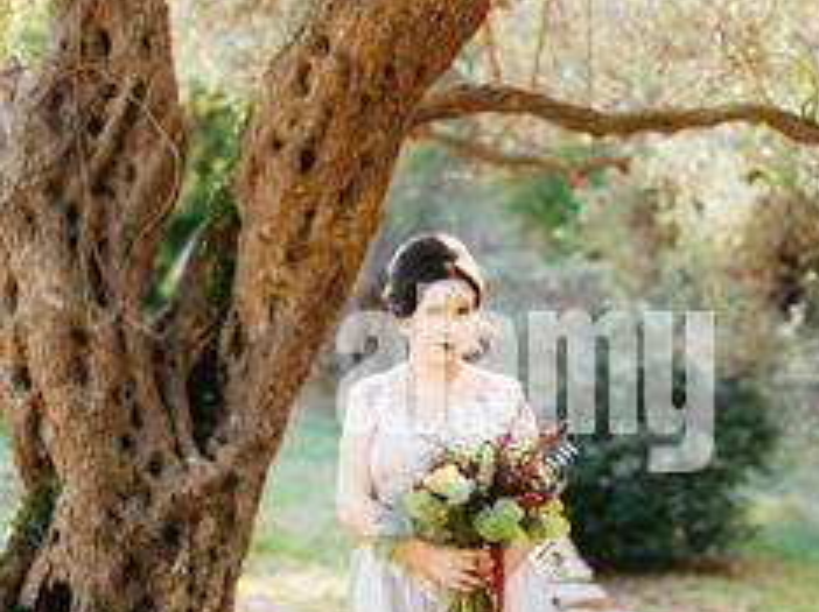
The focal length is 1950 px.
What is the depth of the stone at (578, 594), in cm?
1190.2
